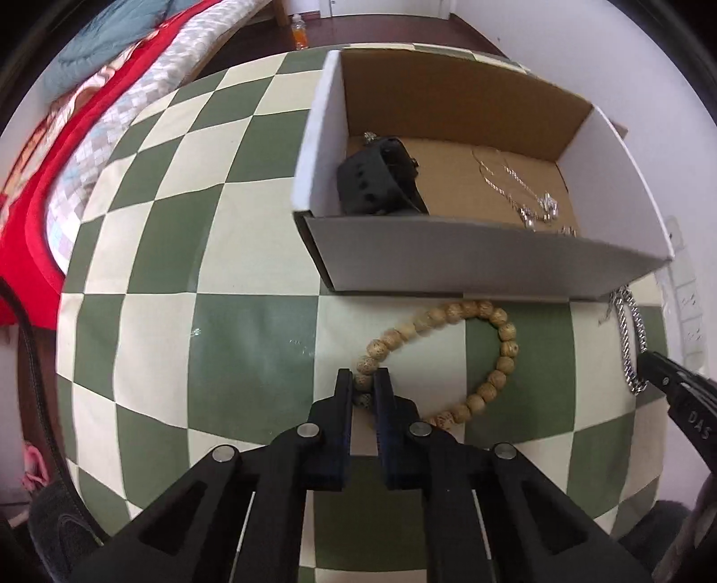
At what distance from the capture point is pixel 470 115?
136 millimetres

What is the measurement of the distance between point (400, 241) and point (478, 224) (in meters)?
0.03

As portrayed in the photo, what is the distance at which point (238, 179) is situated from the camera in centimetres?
15.8

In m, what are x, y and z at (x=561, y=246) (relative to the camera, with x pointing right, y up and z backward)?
(0.070, 0.020, -0.076)

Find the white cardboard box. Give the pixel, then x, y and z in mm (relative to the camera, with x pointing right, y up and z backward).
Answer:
(448, 251), at (30, 18, -88)

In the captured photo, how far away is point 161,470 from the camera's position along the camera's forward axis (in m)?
0.11

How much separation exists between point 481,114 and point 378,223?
13.7 centimetres

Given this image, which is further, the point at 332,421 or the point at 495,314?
the point at 495,314

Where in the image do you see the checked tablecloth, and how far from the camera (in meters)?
(250, 341), 0.131 meters

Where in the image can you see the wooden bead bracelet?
(506, 332)

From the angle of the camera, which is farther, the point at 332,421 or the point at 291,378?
the point at 291,378

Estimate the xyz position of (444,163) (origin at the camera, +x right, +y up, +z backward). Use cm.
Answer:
(5.4, 9.0, -15.4)

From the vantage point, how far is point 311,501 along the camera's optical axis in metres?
0.11

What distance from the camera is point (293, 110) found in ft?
0.58

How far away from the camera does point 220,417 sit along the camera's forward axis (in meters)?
0.12

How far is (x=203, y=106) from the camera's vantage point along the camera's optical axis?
0.19 m

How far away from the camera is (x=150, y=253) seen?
14.8 centimetres

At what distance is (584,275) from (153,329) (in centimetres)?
23.7

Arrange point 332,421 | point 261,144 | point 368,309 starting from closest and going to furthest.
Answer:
point 332,421, point 368,309, point 261,144

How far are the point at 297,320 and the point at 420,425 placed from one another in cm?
7.9
